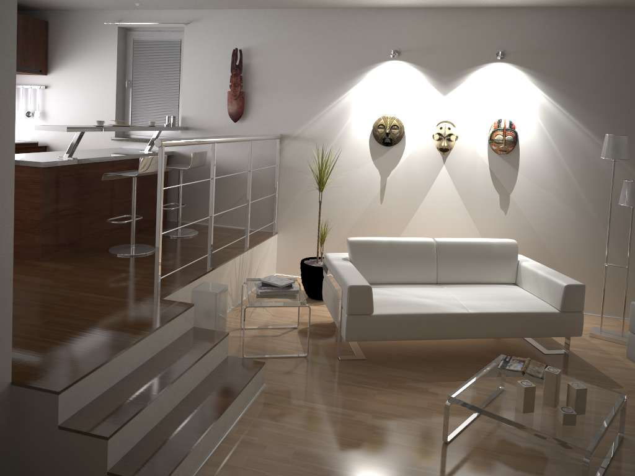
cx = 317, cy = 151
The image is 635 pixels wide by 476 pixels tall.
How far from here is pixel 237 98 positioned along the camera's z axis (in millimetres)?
5744

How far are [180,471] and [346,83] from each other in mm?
3858

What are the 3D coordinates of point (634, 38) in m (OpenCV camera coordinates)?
(2.80, -1.00, 4.80)

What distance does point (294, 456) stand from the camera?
269 cm

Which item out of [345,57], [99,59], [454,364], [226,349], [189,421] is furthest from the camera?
[99,59]

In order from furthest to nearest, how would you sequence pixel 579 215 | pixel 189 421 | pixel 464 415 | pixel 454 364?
1. pixel 579 215
2. pixel 454 364
3. pixel 464 415
4. pixel 189 421

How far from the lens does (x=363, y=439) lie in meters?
2.86

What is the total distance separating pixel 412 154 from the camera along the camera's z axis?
536 centimetres

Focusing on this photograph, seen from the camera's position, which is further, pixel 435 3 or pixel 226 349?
pixel 435 3

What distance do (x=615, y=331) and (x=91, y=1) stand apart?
19.3ft

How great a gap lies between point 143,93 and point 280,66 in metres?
1.75

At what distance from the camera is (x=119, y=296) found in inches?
140

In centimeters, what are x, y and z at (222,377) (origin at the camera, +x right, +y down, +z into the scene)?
(-55, 132, 316)

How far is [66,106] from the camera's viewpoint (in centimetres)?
641

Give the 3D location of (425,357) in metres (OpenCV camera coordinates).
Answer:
(0.77, 1.49, 3.91)

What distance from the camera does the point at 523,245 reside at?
512 centimetres

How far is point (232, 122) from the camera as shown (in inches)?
230

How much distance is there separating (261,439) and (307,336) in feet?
4.55

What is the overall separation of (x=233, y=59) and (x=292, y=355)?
10.4 feet

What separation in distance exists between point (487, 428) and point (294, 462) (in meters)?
1.12

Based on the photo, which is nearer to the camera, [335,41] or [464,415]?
[464,415]

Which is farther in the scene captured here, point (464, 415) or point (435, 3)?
point (435, 3)

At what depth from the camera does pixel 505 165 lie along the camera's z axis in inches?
202
